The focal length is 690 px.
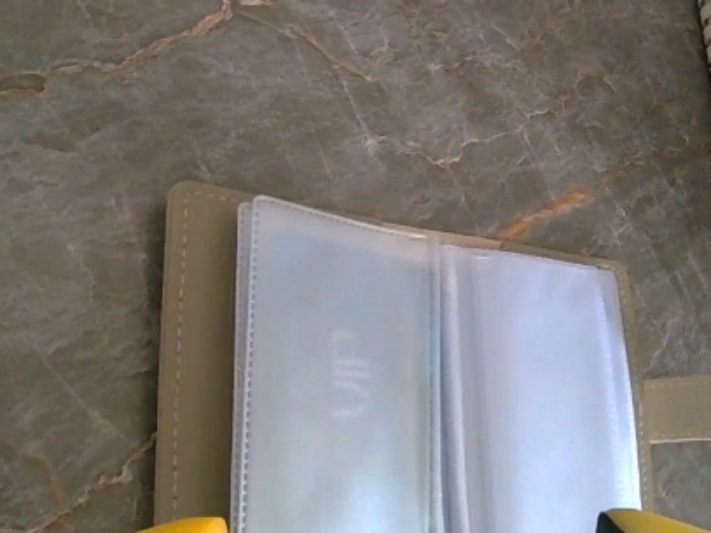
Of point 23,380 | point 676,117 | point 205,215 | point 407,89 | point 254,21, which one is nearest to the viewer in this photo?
point 23,380

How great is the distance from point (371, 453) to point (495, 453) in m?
0.040

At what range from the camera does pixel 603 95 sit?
258mm

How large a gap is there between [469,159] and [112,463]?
13.4 centimetres

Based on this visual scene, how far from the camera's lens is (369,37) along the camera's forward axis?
206 mm

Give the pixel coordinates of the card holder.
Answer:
(427, 432)

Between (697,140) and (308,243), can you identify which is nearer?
(308,243)

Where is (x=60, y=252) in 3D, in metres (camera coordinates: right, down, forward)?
(-0.062, -0.003, 0.149)

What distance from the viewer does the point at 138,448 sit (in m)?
0.147

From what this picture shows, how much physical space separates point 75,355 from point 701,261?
23.0 centimetres

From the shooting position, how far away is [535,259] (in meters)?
0.206

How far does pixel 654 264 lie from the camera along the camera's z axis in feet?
0.820

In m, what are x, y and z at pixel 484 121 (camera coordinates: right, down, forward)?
(0.042, -0.047, 0.223)

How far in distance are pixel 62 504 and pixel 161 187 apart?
7.2cm

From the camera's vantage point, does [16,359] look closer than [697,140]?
Yes

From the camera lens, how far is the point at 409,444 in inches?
6.61

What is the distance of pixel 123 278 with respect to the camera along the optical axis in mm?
155

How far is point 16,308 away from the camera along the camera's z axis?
14.3 cm
